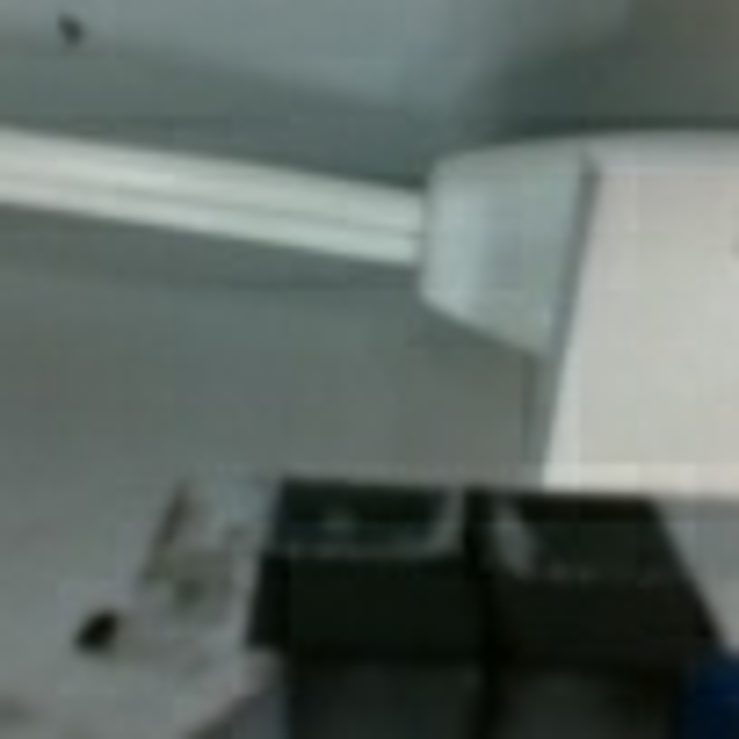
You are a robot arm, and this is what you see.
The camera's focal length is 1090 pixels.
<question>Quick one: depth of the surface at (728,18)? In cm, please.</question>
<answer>10.1 centimetres</answer>
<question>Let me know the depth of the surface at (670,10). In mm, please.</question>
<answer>101 millimetres</answer>
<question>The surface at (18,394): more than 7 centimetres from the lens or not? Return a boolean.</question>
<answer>true</answer>
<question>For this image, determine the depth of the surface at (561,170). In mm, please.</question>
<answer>94 millimetres</answer>
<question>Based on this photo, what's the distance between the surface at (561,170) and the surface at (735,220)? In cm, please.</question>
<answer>1.7 centimetres</answer>
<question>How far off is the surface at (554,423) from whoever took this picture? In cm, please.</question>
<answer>9.0 centimetres</answer>
